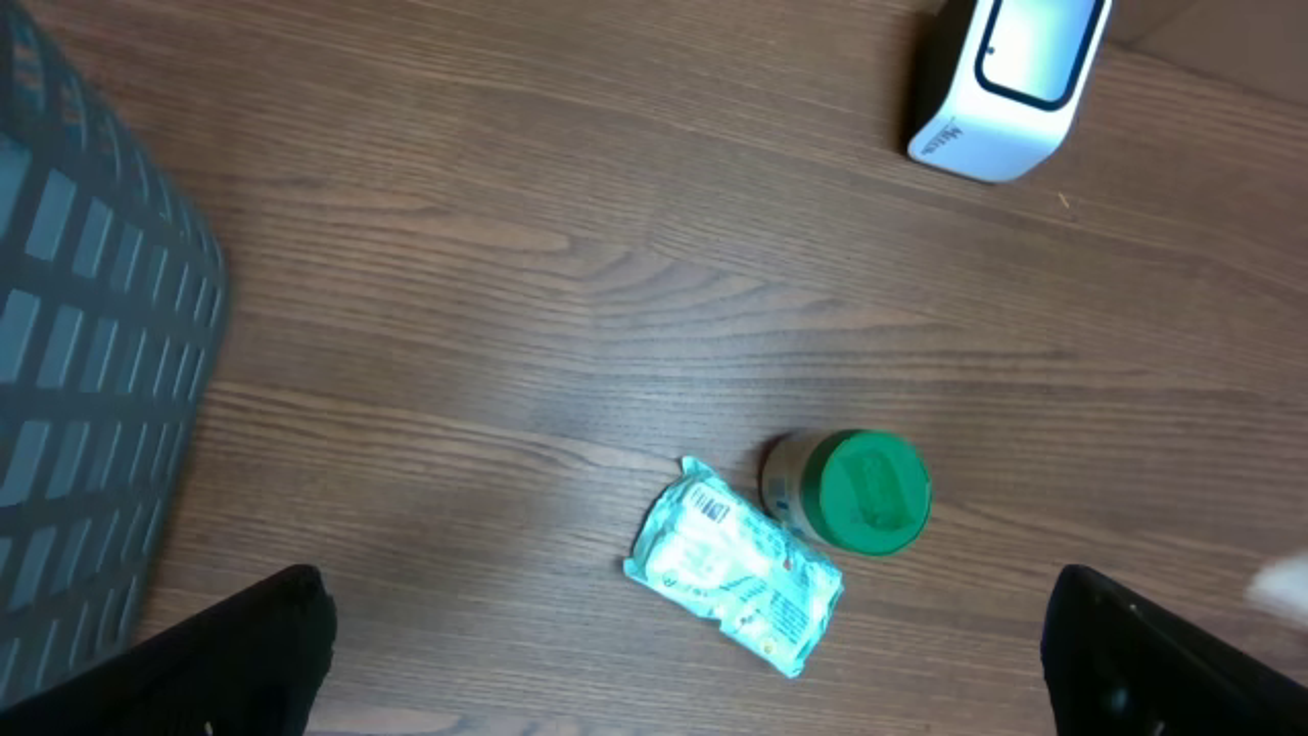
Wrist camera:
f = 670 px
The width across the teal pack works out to 2.6 in.
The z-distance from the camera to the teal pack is 15.1 in.
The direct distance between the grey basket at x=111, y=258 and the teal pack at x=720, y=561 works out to 12.3 in.
